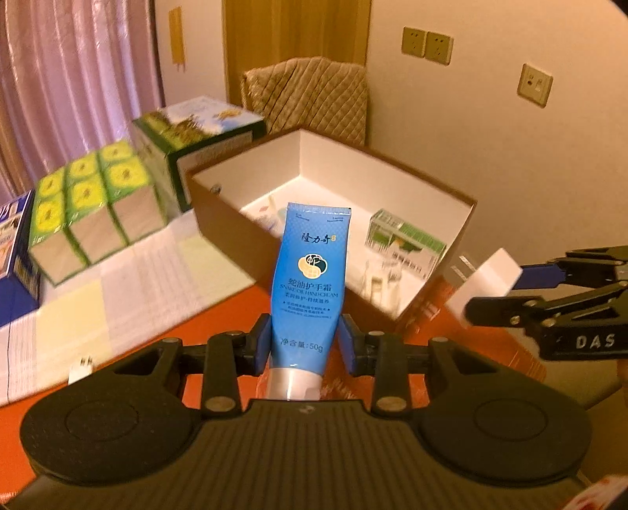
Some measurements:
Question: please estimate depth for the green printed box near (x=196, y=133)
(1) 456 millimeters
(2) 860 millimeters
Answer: 1

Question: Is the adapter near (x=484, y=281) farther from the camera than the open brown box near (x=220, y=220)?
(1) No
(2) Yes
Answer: 1

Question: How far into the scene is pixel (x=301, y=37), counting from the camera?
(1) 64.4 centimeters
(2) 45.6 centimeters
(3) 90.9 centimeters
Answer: 1

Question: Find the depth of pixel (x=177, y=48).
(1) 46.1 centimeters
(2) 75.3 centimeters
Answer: 2

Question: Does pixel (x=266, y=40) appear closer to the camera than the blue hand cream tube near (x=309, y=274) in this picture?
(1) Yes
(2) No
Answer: 2

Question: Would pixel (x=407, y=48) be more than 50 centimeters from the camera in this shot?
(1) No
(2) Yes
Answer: 2

